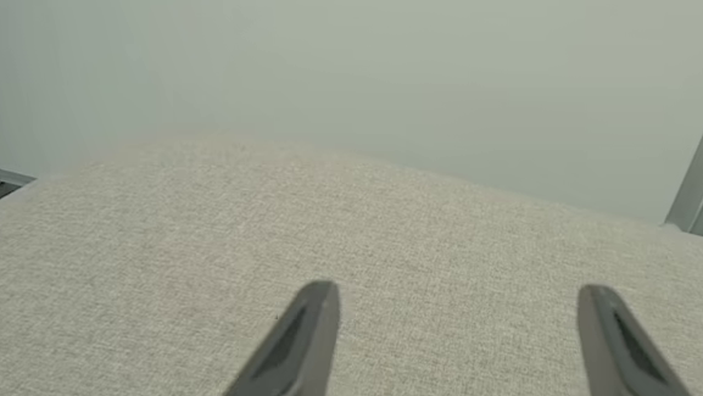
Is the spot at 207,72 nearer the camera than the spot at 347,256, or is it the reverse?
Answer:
Should be the spot at 347,256.
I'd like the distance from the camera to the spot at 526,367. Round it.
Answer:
Maybe 25 cm.
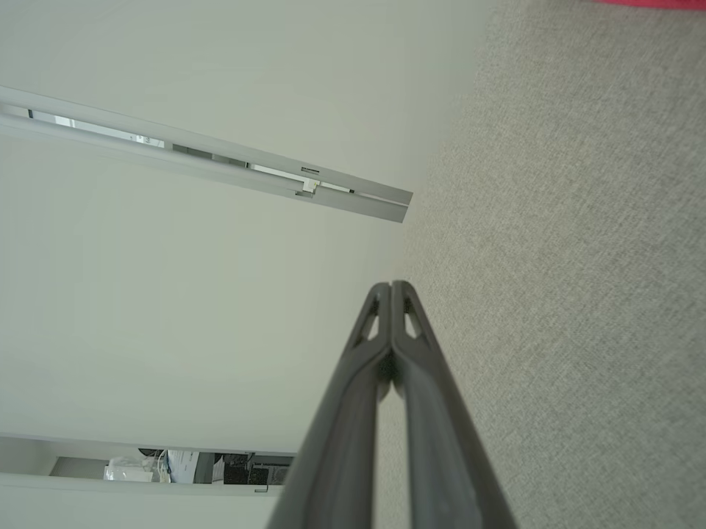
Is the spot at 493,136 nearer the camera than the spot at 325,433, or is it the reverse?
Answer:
Should be the spot at 325,433.
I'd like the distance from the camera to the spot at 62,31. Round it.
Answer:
Maybe 59 cm.
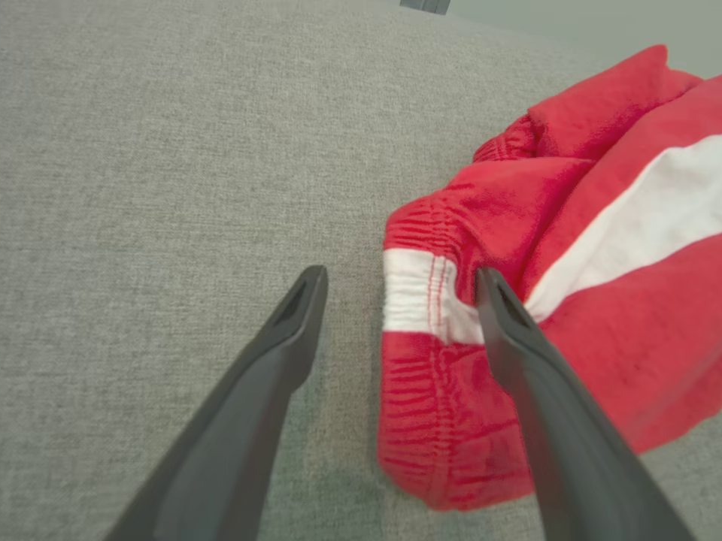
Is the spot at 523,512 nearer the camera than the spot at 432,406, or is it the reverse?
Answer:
Should be the spot at 432,406.
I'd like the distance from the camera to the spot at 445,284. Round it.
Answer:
Maybe 10 cm.
